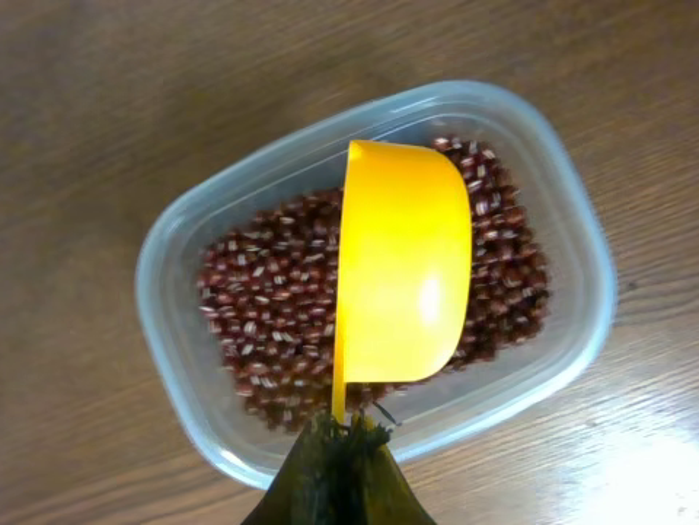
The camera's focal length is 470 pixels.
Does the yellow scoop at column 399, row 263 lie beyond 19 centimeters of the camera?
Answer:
No
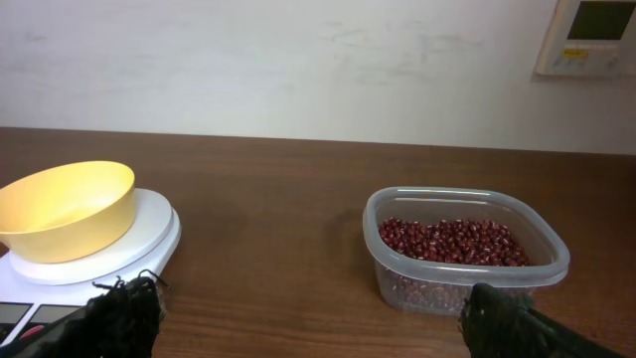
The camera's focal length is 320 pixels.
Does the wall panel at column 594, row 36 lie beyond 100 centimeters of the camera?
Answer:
No
